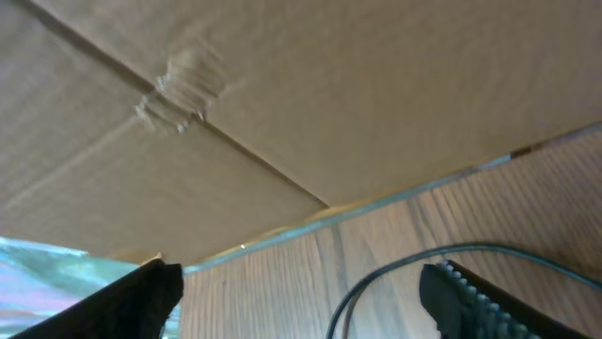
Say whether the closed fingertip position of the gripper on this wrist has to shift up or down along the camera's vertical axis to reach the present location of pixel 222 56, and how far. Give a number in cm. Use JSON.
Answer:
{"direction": "up", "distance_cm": 8.1}

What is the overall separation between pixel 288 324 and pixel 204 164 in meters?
0.155

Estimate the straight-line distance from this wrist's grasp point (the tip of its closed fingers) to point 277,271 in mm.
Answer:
198

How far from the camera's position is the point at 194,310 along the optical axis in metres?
0.314

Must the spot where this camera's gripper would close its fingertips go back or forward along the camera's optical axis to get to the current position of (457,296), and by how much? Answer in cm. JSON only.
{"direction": "back", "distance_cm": 2.2}

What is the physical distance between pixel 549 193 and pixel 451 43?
13.8 centimetres

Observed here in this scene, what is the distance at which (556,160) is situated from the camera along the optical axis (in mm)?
206

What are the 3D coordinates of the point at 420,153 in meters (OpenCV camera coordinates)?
(0.081, -0.012, 0.210)

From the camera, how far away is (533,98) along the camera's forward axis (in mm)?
173

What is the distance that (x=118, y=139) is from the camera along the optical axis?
0.163 meters

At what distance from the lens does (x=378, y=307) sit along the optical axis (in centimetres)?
22.5

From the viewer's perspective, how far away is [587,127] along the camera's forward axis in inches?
8.03

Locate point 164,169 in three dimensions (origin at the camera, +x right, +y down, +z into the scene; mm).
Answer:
(-88, 0, 192)

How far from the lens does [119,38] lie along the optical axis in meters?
0.114

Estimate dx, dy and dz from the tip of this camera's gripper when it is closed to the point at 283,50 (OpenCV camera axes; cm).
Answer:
(-0.7, -8.4, 3.2)

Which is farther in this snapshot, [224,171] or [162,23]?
[224,171]

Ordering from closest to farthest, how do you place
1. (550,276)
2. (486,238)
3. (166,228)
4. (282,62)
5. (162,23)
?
(162,23), (282,62), (550,276), (486,238), (166,228)

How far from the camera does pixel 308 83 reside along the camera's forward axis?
144 millimetres

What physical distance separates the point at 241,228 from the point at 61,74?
7.40 inches

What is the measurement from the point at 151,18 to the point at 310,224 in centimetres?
21.1

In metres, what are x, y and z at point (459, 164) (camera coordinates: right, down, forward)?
(0.117, -0.004, 0.229)

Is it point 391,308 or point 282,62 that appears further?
point 391,308

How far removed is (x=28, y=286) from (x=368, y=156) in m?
0.450

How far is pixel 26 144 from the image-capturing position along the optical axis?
0.518ft

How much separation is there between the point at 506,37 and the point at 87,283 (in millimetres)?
505

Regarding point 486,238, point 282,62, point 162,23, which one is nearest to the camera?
point 162,23

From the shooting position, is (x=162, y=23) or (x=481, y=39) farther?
(x=481, y=39)
